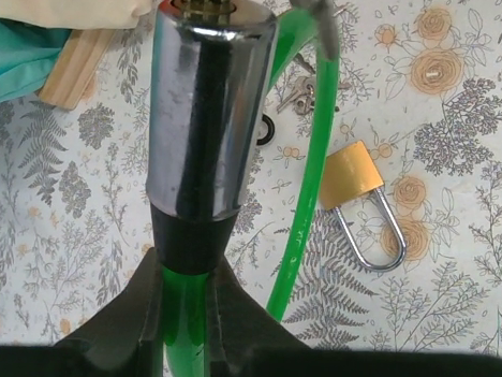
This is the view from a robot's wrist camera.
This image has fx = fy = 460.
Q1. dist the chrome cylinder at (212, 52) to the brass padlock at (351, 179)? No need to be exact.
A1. ~37 cm

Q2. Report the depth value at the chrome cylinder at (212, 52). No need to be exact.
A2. ~7 cm

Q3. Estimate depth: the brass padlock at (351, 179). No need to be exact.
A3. ~41 cm

